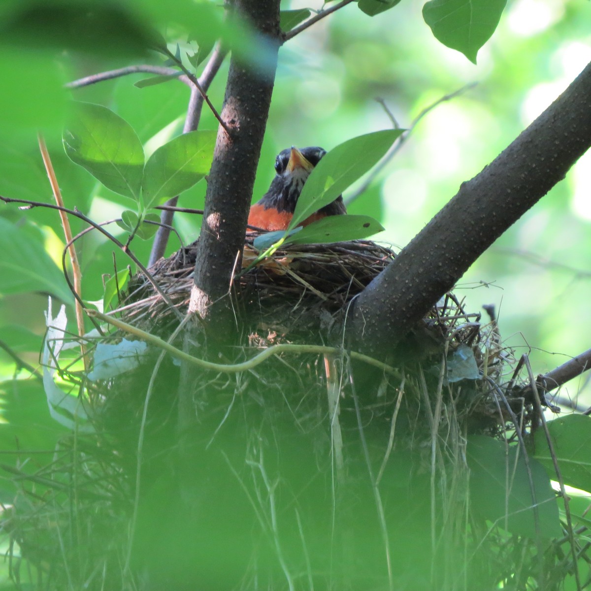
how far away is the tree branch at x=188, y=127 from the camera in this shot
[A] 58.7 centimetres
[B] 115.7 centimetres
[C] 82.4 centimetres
A
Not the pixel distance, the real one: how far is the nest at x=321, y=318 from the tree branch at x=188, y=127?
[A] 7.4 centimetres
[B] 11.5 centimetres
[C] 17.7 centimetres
C
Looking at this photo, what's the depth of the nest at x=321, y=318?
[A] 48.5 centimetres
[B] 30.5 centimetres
A
